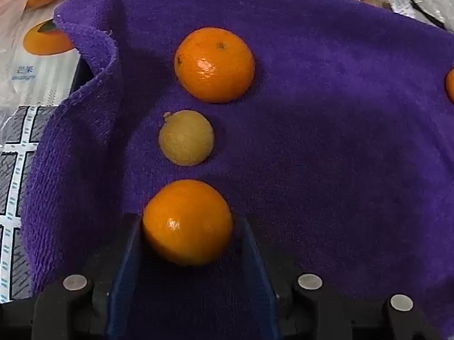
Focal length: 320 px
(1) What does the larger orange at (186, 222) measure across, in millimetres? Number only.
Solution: 32
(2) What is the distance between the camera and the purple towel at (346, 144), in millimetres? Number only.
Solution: 163
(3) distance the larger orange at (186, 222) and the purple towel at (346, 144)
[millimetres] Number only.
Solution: 108
